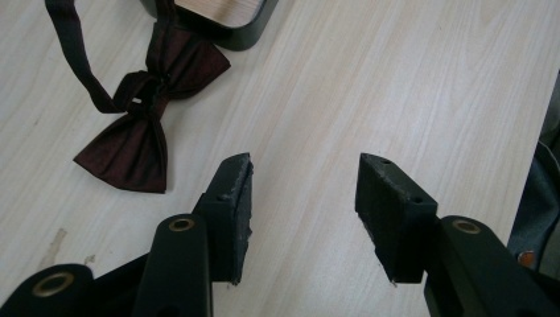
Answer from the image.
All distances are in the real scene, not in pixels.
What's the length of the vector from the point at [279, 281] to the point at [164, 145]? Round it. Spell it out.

Twelve centimetres

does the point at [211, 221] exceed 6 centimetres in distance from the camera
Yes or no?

Yes

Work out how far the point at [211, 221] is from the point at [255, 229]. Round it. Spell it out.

Thirteen centimetres

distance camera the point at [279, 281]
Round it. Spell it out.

Nineteen centimetres

